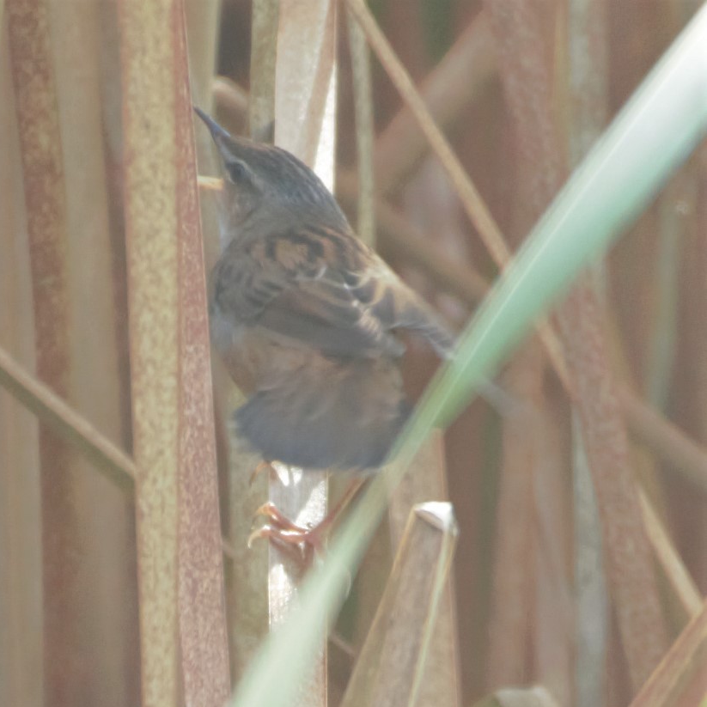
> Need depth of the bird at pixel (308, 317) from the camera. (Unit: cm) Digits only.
31.8
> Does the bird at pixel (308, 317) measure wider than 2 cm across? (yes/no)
yes
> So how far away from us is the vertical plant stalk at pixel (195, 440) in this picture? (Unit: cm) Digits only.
24.4
